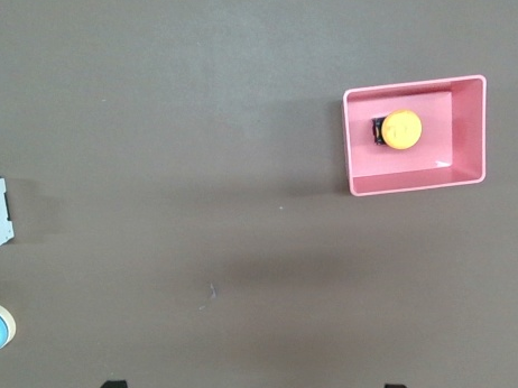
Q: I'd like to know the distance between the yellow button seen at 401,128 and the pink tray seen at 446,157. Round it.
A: 12 centimetres.
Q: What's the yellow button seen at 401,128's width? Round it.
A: 4 centimetres.
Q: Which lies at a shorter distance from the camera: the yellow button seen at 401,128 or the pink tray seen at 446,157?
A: The yellow button.
